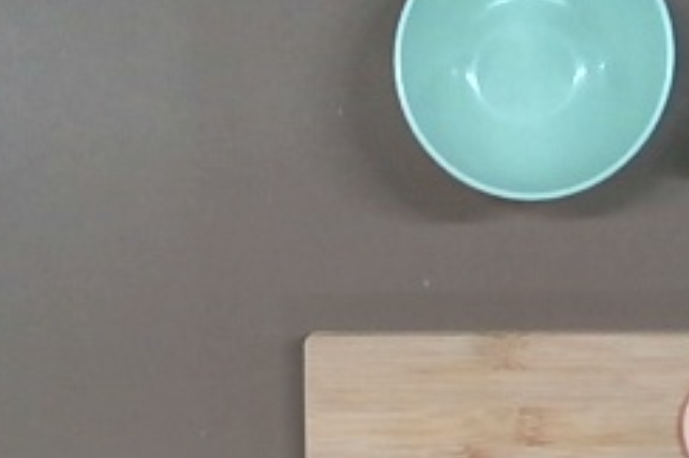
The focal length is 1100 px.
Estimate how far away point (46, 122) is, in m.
0.545
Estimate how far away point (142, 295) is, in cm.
55.3
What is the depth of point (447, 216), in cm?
53.9
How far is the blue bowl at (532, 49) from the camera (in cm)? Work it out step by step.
Real size ≈ 12.1 cm
Edge pixels: (396, 57), (673, 57)
Size in pixels = 673 - 396 = 277 px
Distance = focal length * real size / size in pixels = 1100 * 12.1 / 277 = 48.1 cm
